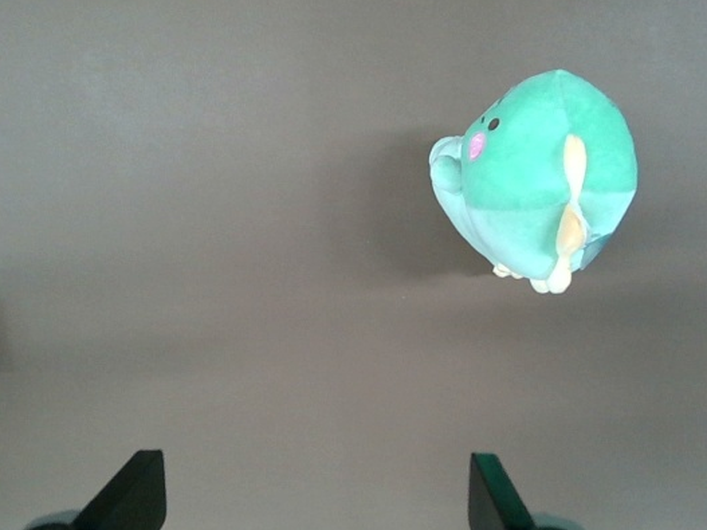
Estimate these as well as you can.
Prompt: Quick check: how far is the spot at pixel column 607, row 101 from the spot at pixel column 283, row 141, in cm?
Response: About 26.8 cm

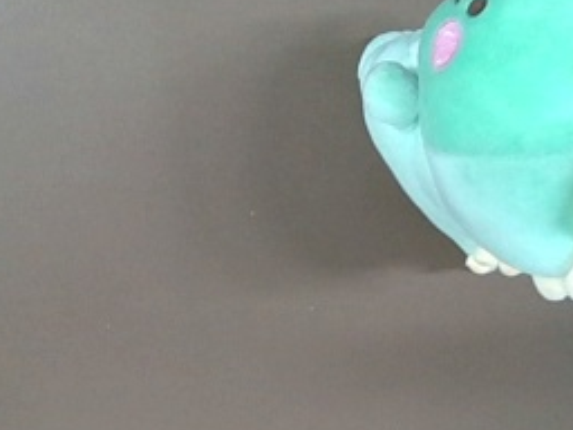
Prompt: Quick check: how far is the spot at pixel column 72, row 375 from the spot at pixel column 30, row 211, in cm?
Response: About 9.7 cm

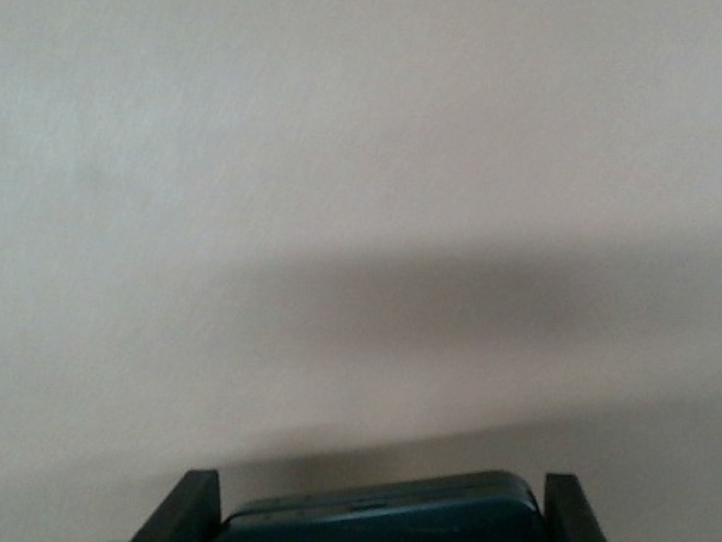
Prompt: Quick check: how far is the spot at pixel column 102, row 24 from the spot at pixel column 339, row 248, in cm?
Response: About 9.0 cm

